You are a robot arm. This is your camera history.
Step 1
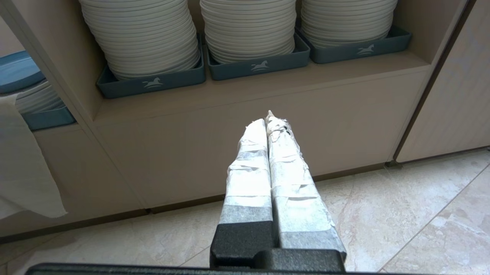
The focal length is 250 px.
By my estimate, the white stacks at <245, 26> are 55.9 cm from the camera.
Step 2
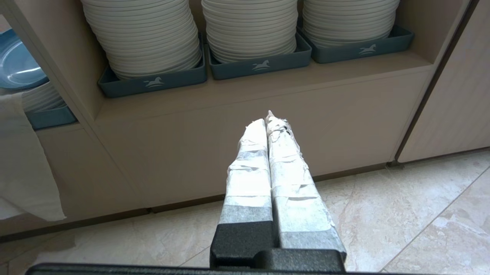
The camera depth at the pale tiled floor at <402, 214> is 74.2 cm.
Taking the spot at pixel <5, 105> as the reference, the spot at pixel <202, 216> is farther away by 30.7 cm.
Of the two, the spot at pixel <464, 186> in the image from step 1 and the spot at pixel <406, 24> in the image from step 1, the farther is the spot at pixel <464, 186> in the image from step 1.
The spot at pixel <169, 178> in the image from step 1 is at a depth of 71.0 cm.
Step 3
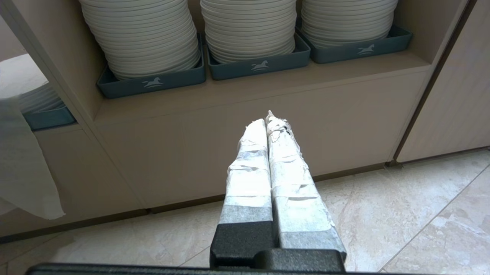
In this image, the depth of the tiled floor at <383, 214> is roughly 74.6 cm.
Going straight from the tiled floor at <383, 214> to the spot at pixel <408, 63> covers 44.3 cm.
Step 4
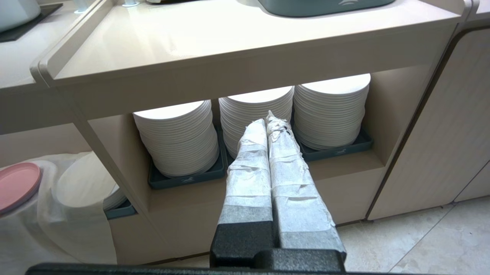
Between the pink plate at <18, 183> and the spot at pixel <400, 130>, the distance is 124.0 cm.
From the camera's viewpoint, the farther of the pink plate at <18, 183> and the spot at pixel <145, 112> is the pink plate at <18, 183>.
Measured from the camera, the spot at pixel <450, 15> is 51.1 cm away.
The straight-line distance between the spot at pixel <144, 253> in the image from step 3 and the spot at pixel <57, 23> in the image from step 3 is 62.8 cm.
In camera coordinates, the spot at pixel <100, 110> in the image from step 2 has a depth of 57.5 cm.
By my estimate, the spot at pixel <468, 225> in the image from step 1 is 70.3 cm from the camera.
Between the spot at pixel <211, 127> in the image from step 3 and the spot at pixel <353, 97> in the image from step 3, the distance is 36.6 cm.
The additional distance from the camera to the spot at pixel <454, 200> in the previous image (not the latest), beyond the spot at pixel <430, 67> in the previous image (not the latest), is 16.4 cm.
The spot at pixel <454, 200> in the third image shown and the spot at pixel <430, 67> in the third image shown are 44.8 cm apart.
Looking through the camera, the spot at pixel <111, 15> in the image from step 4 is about 72.1 cm away.
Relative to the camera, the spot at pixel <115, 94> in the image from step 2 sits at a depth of 60.0 cm.
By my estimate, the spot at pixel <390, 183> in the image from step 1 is 81.7 cm from the camera.
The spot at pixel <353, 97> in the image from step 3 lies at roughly 61.8 cm from the camera.
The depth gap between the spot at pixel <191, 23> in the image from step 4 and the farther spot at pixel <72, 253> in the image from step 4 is 21.3 cm.
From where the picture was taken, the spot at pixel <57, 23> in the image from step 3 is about 47.8 cm away.
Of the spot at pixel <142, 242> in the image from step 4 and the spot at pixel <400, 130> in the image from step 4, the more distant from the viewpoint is the spot at pixel <142, 242> in the image from step 4.
